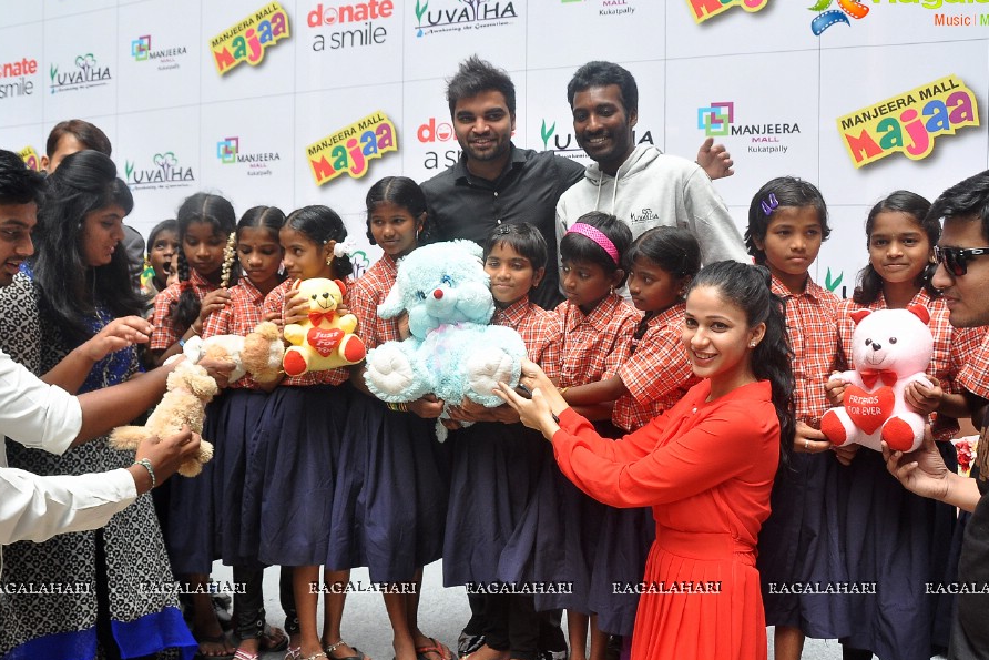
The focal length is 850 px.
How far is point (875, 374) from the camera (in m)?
2.066
